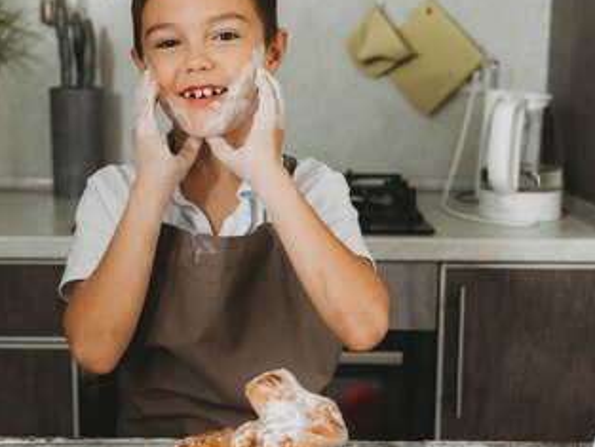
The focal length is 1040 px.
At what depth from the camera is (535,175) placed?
7.70ft

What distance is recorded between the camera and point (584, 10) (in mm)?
2437

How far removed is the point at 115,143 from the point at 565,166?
113 cm

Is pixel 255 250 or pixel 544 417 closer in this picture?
pixel 255 250

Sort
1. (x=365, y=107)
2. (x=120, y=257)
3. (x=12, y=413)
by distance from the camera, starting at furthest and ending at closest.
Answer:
(x=365, y=107) → (x=12, y=413) → (x=120, y=257)

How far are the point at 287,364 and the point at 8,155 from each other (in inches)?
58.2

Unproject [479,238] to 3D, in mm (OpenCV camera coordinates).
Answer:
(368, 31, 2138)

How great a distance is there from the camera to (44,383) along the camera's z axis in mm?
2143

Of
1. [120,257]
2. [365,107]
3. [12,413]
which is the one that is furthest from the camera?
[365,107]

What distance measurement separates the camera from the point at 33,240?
208 centimetres

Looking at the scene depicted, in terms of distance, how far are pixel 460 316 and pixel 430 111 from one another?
2.39 ft

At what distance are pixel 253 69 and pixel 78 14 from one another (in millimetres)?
1307

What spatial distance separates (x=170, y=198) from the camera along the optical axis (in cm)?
143

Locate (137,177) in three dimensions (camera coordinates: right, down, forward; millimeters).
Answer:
(-215, -61, 1391)

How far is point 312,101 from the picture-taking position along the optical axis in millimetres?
2699

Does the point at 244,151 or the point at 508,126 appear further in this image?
the point at 508,126

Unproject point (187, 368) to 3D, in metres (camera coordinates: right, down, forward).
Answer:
(-0.15, 0.20, 1.44)

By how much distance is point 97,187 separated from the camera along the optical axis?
1.55 metres

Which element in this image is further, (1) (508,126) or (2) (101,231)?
(1) (508,126)

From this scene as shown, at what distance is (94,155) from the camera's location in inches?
99.9

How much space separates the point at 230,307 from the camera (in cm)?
147

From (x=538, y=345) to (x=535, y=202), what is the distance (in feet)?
1.04

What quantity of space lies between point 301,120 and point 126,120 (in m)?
0.46
